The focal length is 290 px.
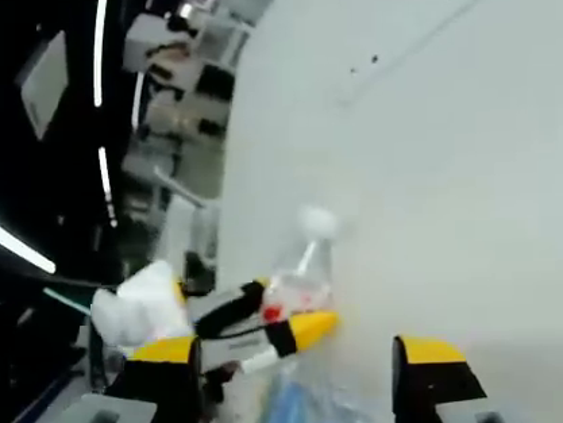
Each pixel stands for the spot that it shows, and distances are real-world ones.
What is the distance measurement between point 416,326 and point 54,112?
12.810ft

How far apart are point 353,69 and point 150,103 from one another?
12.829 ft

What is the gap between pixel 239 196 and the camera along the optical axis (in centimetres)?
55.9

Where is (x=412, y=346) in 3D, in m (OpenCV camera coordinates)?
(0.045, 0.047, 0.084)

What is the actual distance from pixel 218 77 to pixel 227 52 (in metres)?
0.73

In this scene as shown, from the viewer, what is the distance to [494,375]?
109 millimetres

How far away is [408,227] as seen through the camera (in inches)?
7.65

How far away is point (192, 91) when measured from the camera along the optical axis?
3.06 m

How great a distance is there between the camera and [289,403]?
0.25 meters

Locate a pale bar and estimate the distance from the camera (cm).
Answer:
[451,8], 16.2 cm

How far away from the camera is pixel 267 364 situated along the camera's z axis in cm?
20.8

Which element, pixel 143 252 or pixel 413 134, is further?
pixel 143 252

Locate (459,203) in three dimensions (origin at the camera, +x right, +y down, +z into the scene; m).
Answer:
(0.114, -0.005, 0.158)

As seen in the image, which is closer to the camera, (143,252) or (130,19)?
(130,19)

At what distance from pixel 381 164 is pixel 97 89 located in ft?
14.37

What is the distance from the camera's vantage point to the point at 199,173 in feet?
12.33

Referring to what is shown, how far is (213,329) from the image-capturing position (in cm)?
25.9

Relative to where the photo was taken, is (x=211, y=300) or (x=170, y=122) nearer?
(x=211, y=300)
